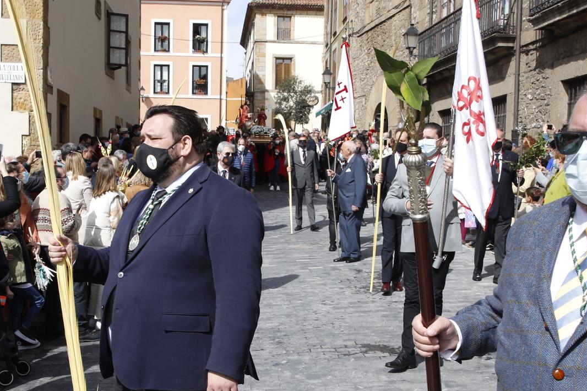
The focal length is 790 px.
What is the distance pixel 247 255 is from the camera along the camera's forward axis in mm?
3168

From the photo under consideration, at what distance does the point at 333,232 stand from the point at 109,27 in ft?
31.9

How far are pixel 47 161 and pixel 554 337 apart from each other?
207cm

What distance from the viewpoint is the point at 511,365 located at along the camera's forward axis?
221cm

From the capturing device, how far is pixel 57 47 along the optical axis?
14.5 m

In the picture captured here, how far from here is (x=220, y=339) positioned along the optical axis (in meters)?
3.06

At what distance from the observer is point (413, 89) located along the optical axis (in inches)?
312

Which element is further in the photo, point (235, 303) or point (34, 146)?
point (34, 146)

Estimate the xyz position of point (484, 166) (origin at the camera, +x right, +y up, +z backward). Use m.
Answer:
(1.60, 0.24, -6.89)

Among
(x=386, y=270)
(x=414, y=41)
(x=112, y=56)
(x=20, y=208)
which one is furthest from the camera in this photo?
(x=112, y=56)

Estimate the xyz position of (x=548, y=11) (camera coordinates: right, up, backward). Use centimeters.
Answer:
(482, 349, -1597)

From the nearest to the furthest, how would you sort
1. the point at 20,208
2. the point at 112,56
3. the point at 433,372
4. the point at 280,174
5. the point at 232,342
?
the point at 433,372, the point at 232,342, the point at 20,208, the point at 112,56, the point at 280,174

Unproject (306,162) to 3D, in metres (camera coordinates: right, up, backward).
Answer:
(0.26, 0.71, -17.29)

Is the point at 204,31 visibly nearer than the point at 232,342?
No

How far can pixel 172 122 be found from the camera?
3.39 metres

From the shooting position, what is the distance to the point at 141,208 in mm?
3458

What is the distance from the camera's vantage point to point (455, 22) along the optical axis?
2121 centimetres

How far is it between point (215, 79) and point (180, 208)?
42324mm

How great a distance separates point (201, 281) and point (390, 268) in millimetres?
7894

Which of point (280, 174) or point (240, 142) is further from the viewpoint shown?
point (280, 174)

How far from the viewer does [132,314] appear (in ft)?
10.4

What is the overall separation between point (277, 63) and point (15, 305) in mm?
52981

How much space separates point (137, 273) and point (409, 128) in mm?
5409
